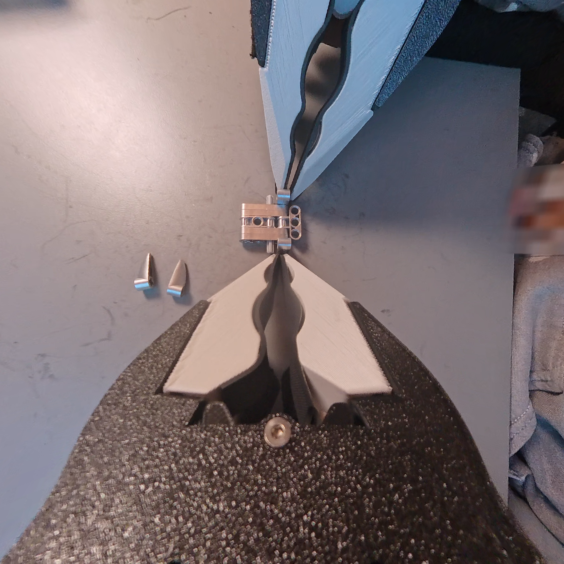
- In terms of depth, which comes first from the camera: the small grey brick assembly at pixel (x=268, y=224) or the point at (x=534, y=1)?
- That would be the small grey brick assembly at pixel (x=268, y=224).
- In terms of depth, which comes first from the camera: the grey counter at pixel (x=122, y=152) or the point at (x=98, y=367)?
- That would be the point at (x=98, y=367).
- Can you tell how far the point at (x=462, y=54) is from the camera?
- Roughly 19.6cm from the viewpoint.
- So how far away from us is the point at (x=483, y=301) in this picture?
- Close to 16.4cm.
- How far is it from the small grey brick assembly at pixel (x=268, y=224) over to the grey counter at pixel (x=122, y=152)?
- I'd say 10.9cm.
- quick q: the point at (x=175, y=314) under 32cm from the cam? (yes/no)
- yes
